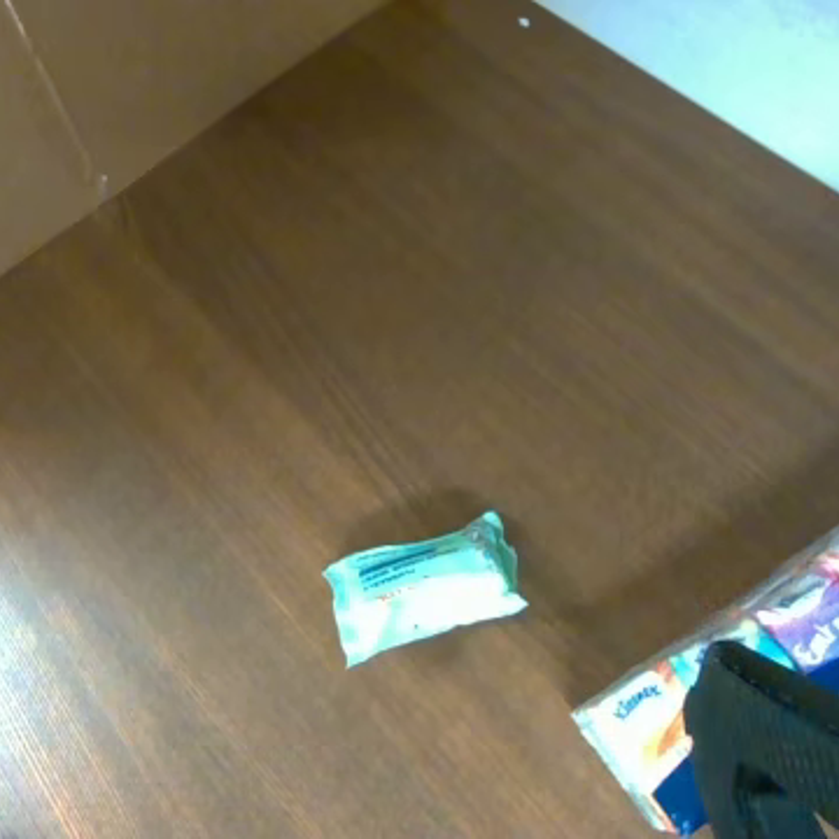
the small green packet near (418, 590) left-right relation to gripper ... right
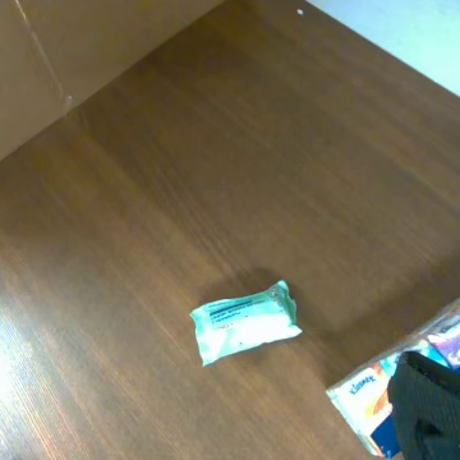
the small green packet near (242, 323) left-right relation to gripper ... right
